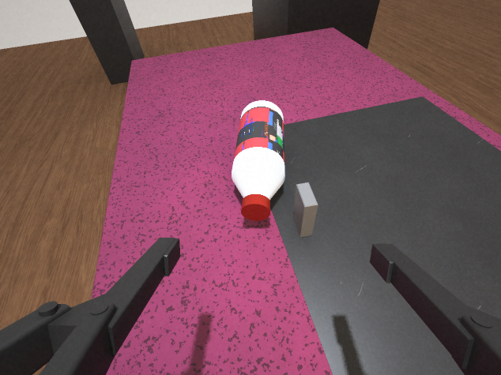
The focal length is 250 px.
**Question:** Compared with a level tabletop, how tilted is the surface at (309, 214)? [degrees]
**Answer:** 90 degrees

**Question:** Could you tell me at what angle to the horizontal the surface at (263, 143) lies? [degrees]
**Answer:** 12 degrees

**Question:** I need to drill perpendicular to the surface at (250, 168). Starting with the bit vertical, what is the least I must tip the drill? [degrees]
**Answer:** 33 degrees

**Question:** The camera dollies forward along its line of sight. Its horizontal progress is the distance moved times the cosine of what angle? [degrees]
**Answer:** 48 degrees

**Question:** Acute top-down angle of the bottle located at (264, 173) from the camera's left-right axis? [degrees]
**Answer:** 86 degrees

